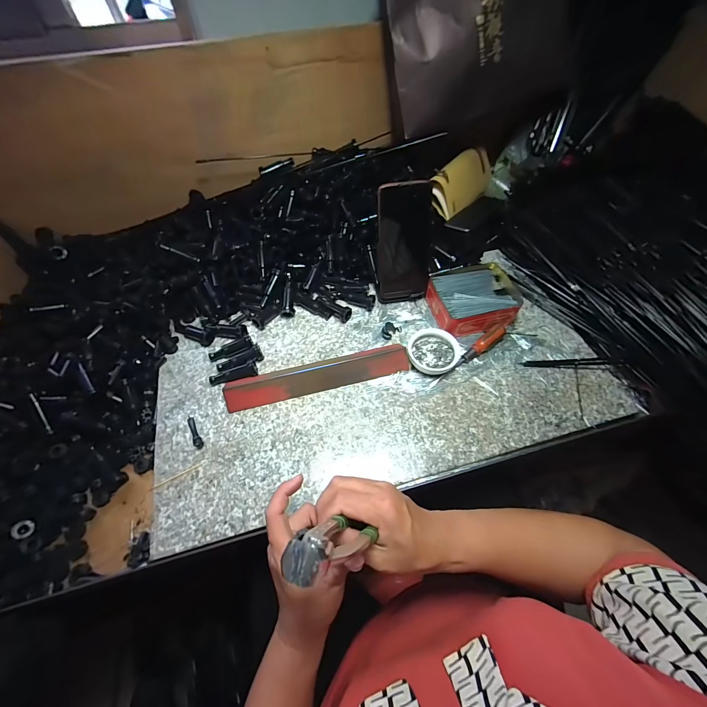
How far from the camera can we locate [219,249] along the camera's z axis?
529 mm

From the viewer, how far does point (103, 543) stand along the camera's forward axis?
396 millimetres

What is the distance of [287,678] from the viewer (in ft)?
0.92

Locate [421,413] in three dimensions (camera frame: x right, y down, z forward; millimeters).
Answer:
(94, 82, 451)

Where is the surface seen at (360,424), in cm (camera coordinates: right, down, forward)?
(0.9, 9.5, 44.2)

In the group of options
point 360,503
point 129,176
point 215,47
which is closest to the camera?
point 360,503

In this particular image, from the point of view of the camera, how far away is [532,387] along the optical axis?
473 millimetres

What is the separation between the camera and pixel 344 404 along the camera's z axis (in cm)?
45.8

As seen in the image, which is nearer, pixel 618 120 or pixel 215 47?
pixel 215 47

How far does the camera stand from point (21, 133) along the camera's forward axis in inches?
20.69

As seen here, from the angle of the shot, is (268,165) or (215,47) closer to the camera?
(215,47)

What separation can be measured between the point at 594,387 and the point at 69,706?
1.52m

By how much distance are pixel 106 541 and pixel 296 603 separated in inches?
10.90

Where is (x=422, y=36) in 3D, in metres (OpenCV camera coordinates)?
(0.100, -0.462, 0.476)

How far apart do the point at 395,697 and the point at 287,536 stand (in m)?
0.14

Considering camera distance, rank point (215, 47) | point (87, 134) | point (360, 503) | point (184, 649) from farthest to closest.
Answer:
point (184, 649) > point (87, 134) > point (215, 47) > point (360, 503)

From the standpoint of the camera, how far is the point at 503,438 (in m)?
0.43

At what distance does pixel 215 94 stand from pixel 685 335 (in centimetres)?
78.4

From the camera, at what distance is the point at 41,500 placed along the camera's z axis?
39.1 cm

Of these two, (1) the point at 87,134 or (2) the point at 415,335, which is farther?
(1) the point at 87,134

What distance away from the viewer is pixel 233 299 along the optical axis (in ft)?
1.75

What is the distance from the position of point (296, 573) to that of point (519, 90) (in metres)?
0.86

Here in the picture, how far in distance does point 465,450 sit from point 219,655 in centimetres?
101.4
